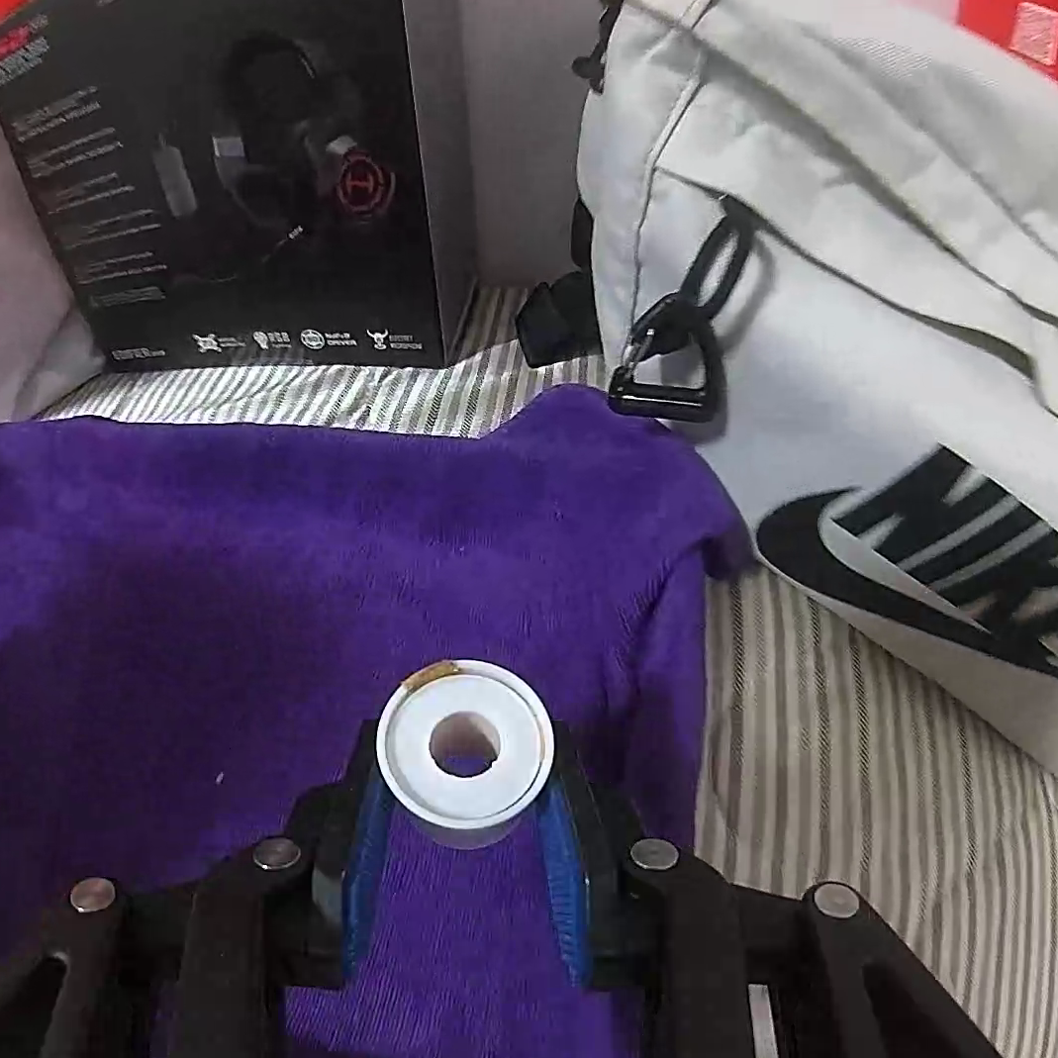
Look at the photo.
How wide is the white tape roll at x=460, y=717 from the gripper's point of view? A rough figure will do. Don't use digits. Answer: thirty millimetres
What's the range from the camera to the white tape roll at x=460, y=717? A rough figure will do. Don't use digits. Answer: one hundred two millimetres
